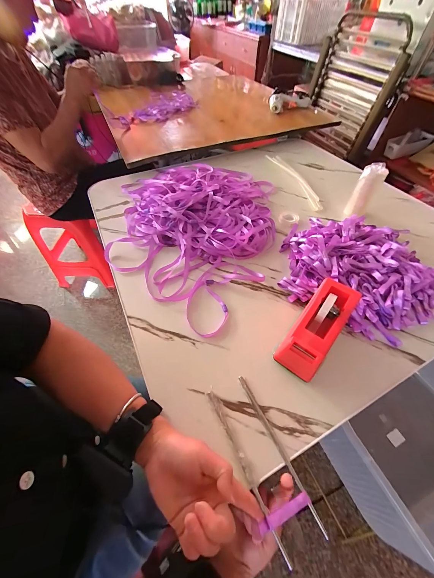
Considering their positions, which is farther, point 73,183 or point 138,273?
point 73,183

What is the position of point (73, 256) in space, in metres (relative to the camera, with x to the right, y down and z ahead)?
(-0.983, -0.222, 1.528)

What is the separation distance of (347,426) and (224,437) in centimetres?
26.9

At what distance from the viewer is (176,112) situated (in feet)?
3.003

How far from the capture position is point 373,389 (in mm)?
327

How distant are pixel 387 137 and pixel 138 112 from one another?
1.451 meters

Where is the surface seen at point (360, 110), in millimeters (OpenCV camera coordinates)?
(932, -1158, 1447)

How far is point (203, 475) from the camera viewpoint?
0.785 ft

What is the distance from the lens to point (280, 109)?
2.959 feet

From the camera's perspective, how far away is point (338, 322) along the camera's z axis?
322 millimetres

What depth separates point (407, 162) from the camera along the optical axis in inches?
54.16

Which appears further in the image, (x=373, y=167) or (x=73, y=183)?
(x=73, y=183)

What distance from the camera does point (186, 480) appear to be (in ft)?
0.784

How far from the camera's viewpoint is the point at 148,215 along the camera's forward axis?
1.671ft

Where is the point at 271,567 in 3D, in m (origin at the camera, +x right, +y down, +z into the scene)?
(0.170, 0.869, 0.696)

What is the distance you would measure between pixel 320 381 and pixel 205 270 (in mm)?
278

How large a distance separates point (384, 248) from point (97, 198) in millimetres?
751

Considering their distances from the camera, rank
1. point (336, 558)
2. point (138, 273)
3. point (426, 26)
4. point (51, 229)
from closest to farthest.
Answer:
point (138, 273) → point (336, 558) → point (426, 26) → point (51, 229)

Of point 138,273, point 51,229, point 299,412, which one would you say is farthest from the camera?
point 51,229

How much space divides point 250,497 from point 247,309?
0.827 feet

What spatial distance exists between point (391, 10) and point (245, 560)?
2106 mm

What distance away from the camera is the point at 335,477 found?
836mm
